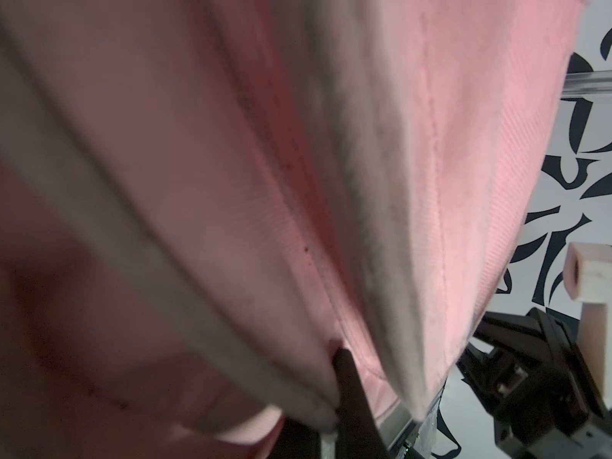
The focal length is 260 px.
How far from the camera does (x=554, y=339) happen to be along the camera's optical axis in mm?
175

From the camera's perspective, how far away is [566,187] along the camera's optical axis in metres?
0.55

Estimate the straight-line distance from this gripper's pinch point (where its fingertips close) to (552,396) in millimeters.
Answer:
177

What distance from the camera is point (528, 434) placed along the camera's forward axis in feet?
0.52

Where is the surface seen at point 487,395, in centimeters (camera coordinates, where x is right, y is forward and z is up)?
(13.7, 18.7, -11.6)

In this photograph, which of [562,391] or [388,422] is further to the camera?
[388,422]

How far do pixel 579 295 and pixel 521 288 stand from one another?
593 millimetres

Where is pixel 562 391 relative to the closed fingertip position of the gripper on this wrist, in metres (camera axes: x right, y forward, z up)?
(0.160, 0.061, -0.050)

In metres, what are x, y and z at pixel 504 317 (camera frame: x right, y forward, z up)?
(0.160, 0.197, -0.066)

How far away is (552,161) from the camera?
1.851ft

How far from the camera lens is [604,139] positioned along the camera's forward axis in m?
0.50

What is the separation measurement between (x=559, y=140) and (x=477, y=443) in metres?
0.75

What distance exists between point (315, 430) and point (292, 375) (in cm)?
1.3

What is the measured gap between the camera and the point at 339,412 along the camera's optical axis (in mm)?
68

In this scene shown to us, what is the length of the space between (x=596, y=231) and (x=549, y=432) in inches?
24.23

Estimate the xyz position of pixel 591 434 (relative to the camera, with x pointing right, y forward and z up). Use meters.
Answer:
(0.161, 0.137, -0.108)

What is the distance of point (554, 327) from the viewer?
18.7 cm

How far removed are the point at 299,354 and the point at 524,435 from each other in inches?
7.54

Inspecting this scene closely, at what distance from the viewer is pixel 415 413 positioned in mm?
94

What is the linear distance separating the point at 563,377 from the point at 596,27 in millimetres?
593

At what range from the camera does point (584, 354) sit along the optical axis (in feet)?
0.53
